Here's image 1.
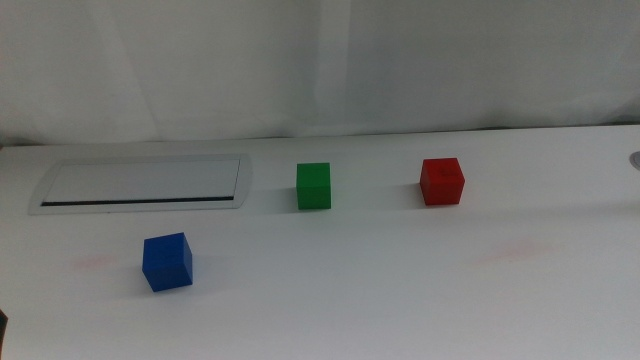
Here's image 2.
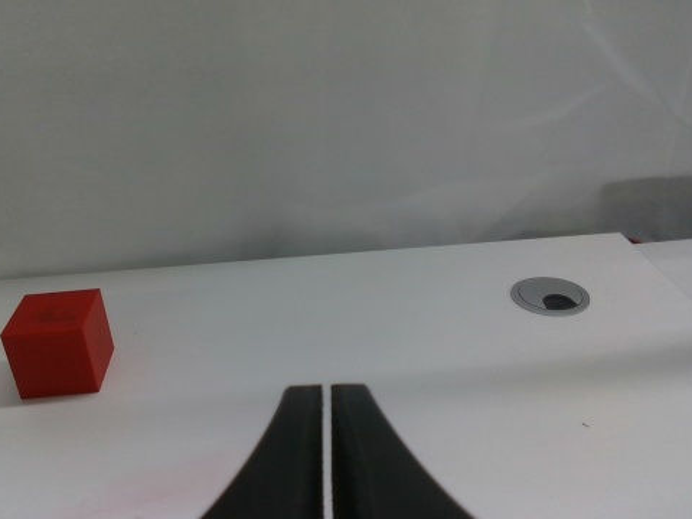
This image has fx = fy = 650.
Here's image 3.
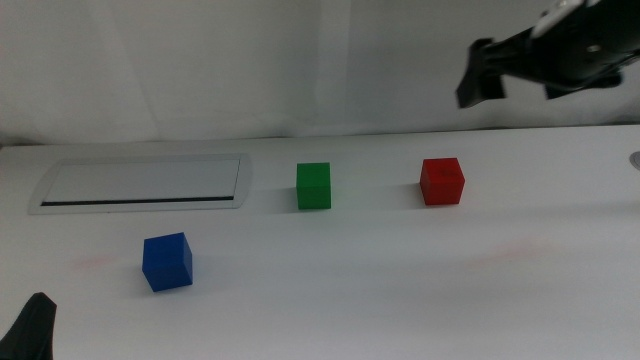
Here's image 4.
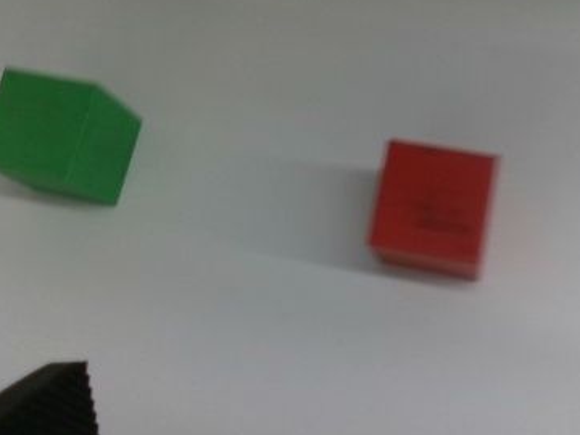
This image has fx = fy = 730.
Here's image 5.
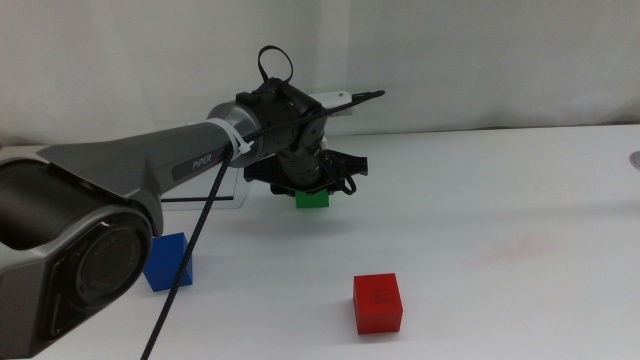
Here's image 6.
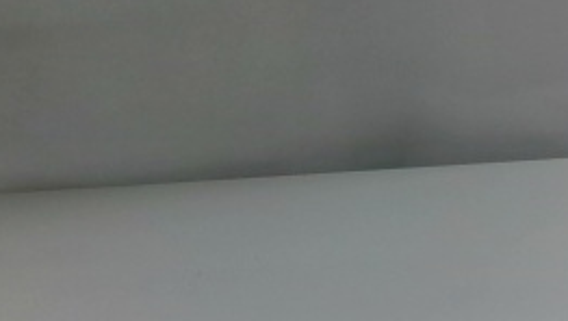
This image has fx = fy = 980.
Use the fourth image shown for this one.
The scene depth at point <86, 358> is thirty-nine centimetres.
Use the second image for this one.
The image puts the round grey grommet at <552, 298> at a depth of fifty-one centimetres.
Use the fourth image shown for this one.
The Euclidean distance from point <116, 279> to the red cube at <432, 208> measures eighteen centimetres.
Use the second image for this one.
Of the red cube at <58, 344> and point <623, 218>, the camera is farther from point <623, 218>.
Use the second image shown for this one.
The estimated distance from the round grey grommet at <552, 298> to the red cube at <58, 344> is thirty-five centimetres.
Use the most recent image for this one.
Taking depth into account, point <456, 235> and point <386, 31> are thirteen centimetres apart.
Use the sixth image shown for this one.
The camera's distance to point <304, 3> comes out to fifty-six centimetres.
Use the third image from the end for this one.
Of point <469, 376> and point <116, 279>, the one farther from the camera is point <116, 279>.
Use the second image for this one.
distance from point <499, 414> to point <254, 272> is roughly twenty-five centimetres
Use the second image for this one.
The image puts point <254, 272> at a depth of fifty-six centimetres.
